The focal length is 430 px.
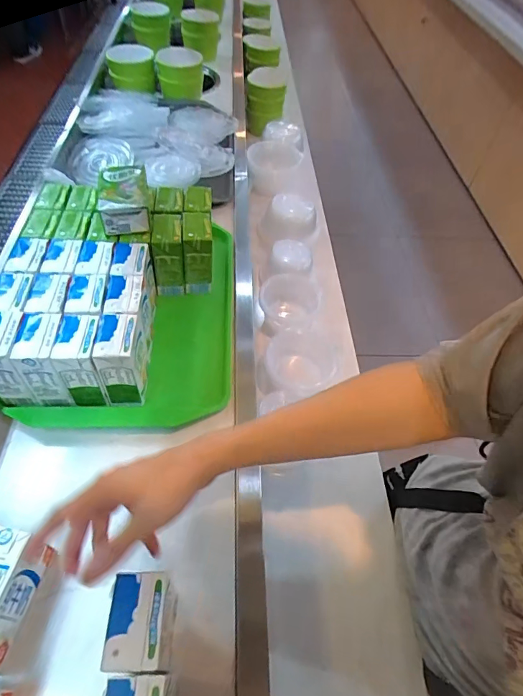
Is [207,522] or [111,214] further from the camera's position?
[111,214]

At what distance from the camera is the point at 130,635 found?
31.6 cm

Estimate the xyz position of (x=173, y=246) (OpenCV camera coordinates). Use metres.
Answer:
(-0.121, -0.140, 0.586)

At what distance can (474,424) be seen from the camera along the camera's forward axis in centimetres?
35.2

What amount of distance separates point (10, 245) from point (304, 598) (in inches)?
23.34

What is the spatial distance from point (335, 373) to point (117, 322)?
387 mm

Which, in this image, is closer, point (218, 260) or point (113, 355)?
point (113, 355)

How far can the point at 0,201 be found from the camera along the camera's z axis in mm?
1906

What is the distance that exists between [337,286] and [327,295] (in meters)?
0.089

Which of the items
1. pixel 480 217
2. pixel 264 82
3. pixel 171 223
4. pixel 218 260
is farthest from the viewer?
pixel 480 217

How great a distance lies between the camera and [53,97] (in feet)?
6.964

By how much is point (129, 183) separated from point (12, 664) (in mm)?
573

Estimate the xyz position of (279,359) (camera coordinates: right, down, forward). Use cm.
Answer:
(3.1, 1.9, 71.2)

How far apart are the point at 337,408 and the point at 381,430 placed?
0.045 meters

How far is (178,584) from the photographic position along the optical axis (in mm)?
424

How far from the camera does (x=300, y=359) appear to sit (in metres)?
0.722

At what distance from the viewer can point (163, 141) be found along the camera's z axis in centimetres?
82.3

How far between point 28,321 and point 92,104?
57.9cm

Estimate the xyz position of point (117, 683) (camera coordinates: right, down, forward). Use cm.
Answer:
(-10.2, 23.7, 30.0)

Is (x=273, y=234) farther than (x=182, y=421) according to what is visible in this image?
Yes

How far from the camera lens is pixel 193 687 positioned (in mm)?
383

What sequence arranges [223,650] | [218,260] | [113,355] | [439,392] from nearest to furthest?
[439,392] < [223,650] < [113,355] < [218,260]

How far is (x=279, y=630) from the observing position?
19.77 inches
